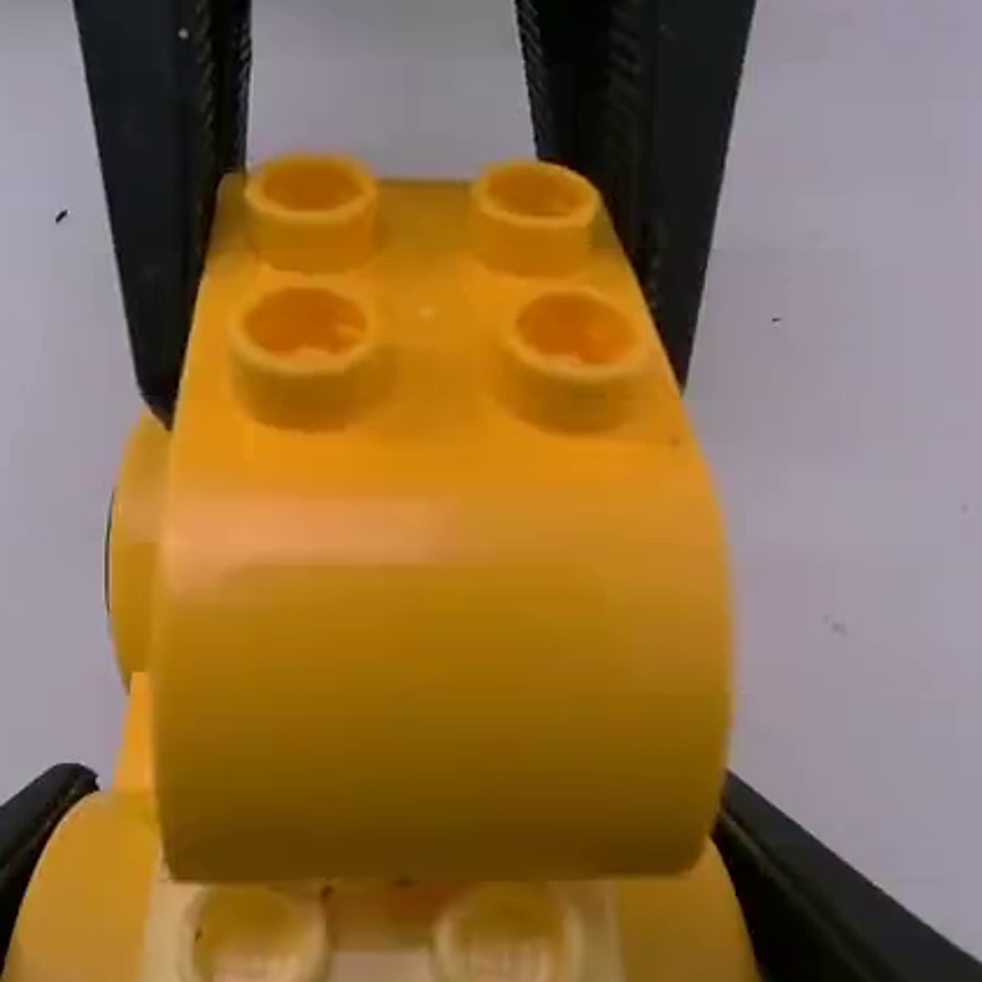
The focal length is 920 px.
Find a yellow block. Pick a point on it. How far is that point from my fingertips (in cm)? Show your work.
Where the fingertips would meet: pixel (391, 813), depth ≈ 9.5 cm
Yellow block: pixel (420, 608), depth ≈ 5.0 cm
Forward = object depth - fingertip depth = 5.0 - 9.5 = -4.5 cm
Right of the fingertips ≈ 0.1 cm
Down from the fingertips ≈ -2.8 cm
Straight-line distance = √(forward² + right² + down²) = √((-4.5)² + 0.1² + (-2.8)²) = 5.3 cm
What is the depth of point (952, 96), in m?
0.204
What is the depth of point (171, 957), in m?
0.061
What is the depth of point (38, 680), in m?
0.115
